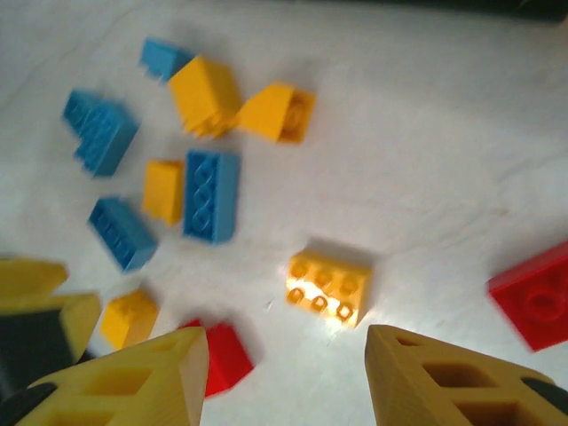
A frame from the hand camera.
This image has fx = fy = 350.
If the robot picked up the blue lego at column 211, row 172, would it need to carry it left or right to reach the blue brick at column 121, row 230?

Left

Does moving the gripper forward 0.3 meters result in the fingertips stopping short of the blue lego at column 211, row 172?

No

